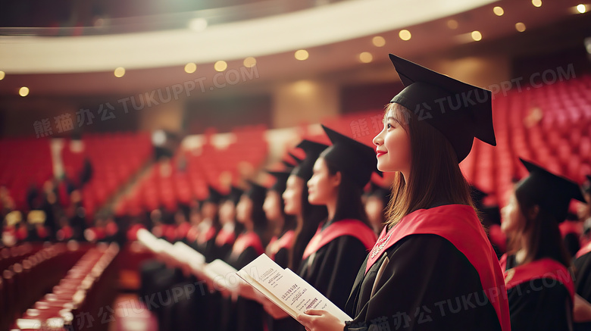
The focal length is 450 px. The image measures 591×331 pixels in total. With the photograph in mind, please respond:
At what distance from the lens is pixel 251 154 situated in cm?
1122

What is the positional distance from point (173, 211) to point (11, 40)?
4.79 meters

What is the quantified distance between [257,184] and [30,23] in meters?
8.14

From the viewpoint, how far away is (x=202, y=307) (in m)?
4.41

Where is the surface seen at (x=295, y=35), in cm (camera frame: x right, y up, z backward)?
(-1, 282, -973)

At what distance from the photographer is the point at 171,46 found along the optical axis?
10.6 m

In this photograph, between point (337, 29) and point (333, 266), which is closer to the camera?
point (333, 266)

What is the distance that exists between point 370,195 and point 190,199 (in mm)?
6495

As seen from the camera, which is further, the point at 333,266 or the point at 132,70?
the point at 132,70

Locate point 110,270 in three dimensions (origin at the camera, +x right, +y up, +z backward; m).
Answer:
(-2.19, -1.25, -5.30)

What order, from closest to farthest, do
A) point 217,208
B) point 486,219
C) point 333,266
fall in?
point 333,266
point 486,219
point 217,208

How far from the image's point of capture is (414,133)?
1.36m

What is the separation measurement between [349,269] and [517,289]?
814mm

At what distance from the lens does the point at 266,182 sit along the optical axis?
9547mm

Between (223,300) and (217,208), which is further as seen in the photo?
(217,208)

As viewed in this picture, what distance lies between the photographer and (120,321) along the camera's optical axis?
17.3 feet

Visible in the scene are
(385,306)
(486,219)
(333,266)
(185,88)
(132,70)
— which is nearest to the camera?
(385,306)

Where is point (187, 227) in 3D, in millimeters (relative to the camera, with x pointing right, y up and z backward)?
(-1666, -959, -6914)

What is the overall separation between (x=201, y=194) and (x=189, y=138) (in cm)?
394

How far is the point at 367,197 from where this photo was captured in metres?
4.07

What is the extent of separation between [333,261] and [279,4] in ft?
28.2

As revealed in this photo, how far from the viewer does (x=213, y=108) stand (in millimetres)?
13539

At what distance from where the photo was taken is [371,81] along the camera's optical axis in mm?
11891
